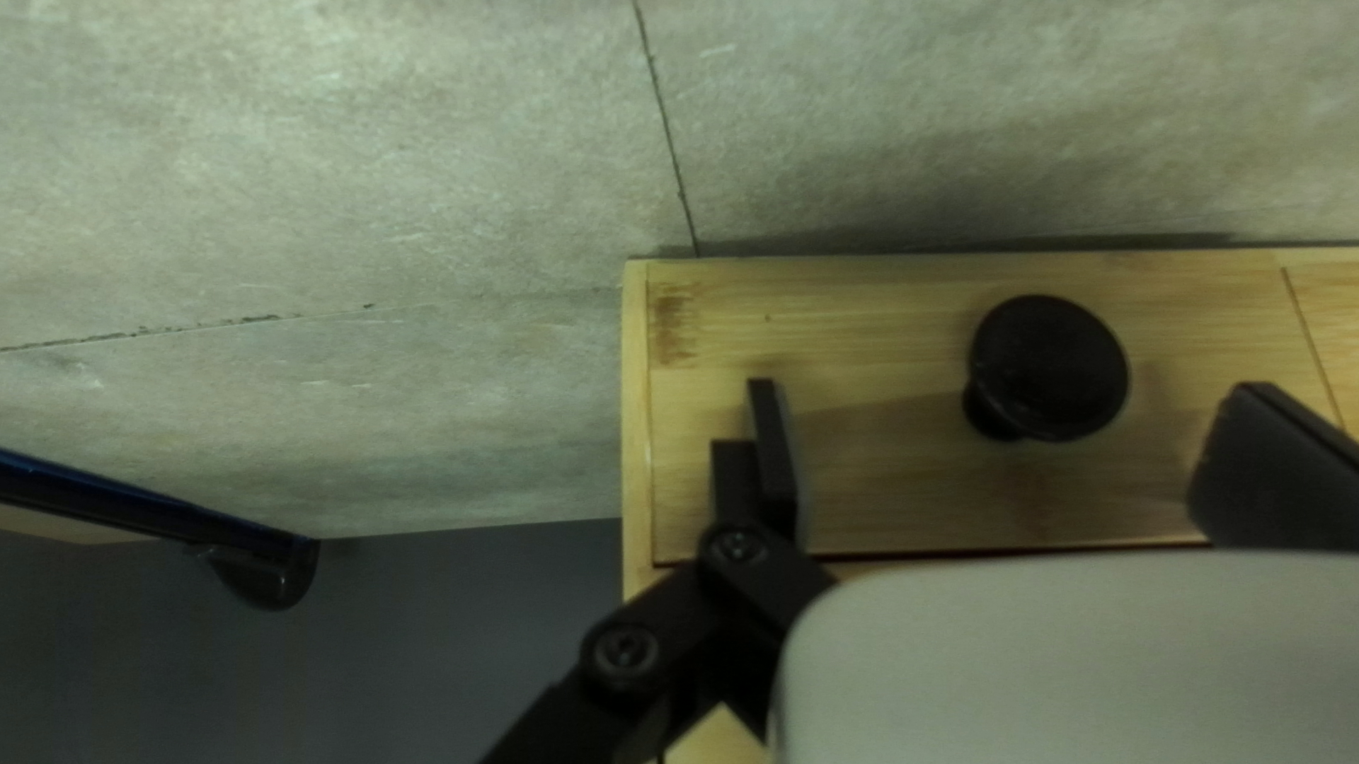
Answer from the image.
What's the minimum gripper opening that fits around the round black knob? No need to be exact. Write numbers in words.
thirty-four millimetres
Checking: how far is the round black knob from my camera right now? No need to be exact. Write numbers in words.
one hundred fifty-nine millimetres
